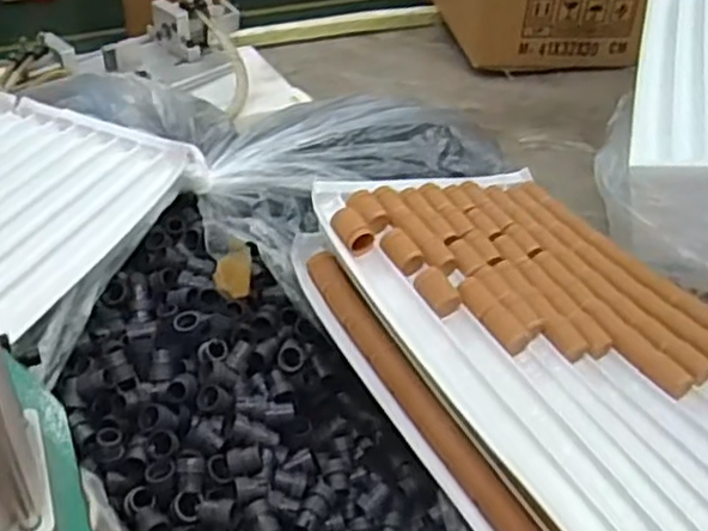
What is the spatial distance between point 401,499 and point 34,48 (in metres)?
0.783

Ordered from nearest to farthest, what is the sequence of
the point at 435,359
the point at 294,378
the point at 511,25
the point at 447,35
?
1. the point at 435,359
2. the point at 294,378
3. the point at 511,25
4. the point at 447,35

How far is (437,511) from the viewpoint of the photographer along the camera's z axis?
573 millimetres

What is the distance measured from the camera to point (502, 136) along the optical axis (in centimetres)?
111.6

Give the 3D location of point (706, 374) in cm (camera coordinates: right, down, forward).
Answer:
(28.7, 8.8, 64.2)

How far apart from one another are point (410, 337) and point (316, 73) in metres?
0.792

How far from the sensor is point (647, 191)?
76.1 centimetres

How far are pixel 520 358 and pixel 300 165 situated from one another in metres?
0.304

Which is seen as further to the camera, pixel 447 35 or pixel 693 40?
pixel 447 35

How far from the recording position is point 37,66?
1.037 metres

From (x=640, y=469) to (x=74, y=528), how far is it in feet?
1.247

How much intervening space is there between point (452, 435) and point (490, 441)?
2.06 inches

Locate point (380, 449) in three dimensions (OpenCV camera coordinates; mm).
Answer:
(22, 147, 648)

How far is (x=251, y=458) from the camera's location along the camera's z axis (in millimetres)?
584

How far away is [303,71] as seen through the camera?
1274 mm

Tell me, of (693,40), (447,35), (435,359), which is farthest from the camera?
(447,35)

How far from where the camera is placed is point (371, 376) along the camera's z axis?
0.619m

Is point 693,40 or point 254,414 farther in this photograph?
point 693,40

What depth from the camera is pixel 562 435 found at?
0.550 meters

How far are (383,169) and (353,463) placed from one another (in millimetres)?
306

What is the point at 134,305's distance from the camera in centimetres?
68.1

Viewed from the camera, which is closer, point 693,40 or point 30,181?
point 30,181

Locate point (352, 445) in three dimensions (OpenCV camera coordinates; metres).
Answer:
(-0.001, 0.144, 0.645)
